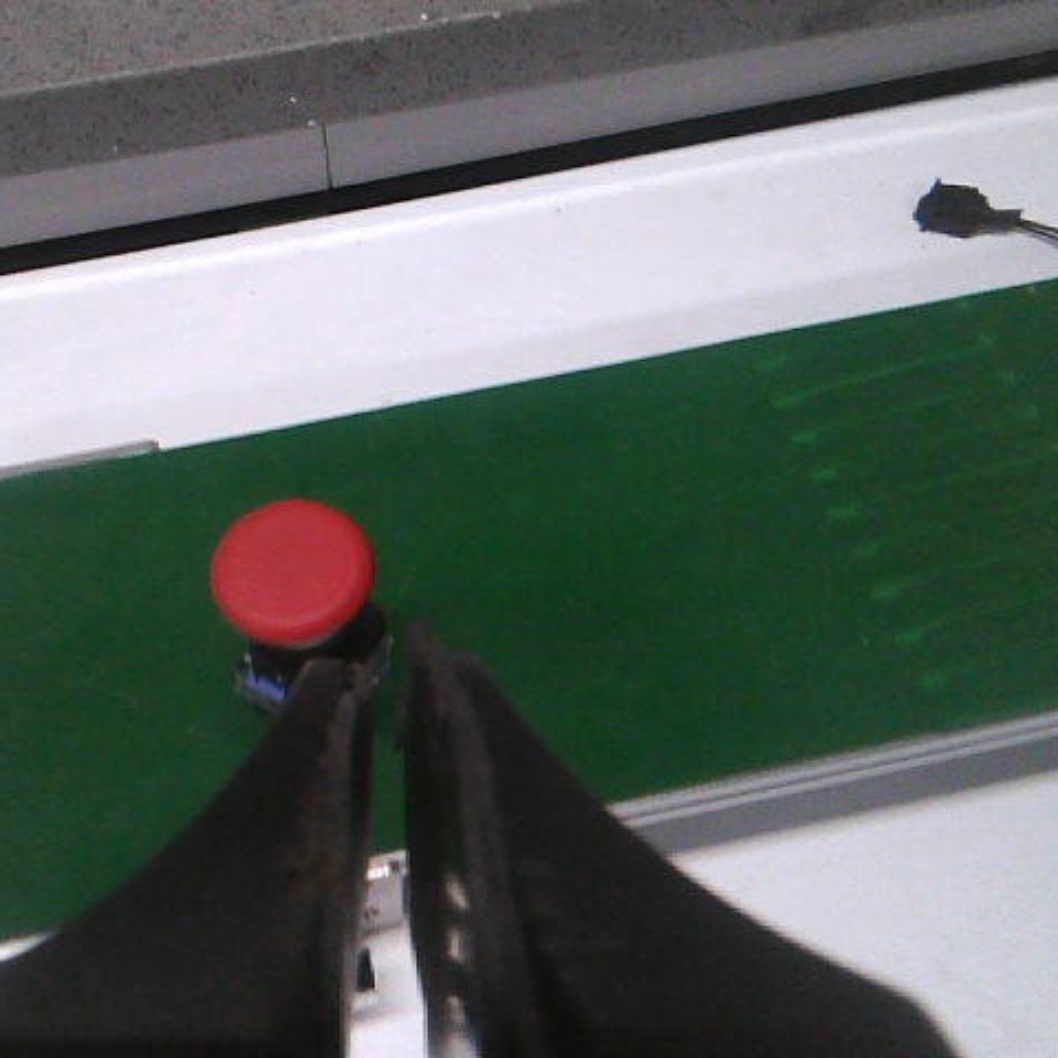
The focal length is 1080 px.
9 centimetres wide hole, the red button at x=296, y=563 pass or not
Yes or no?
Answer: Yes
